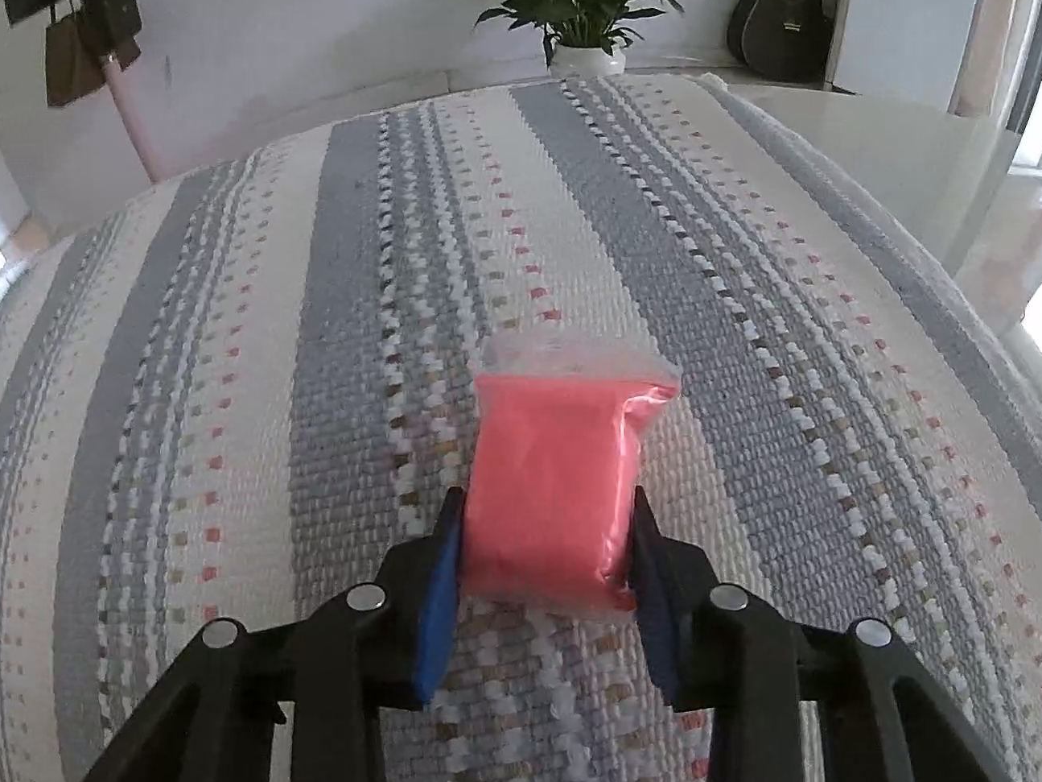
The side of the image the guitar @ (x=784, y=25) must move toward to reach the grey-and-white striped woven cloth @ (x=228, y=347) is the left.
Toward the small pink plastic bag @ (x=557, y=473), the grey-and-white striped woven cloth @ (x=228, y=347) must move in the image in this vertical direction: down.
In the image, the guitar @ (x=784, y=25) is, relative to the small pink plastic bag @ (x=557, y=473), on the right.
